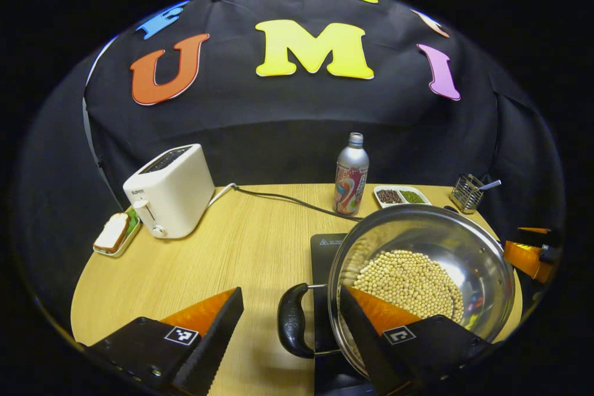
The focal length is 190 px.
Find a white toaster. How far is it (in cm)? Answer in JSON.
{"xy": [171, 190], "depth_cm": 29.1}
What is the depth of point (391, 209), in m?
0.207
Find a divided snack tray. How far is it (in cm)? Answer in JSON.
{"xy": [397, 196], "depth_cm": 40.2}
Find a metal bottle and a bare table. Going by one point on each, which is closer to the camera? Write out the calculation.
Metal bottle: pixel (350, 174), depth ≈ 31.9 cm
Bare table: pixel (185, 275), depth ≈ 27.4 cm
Depths: 27.4 < 31.9
Closer to the camera: bare table
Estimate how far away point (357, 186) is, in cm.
33.4
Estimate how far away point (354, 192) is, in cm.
34.3
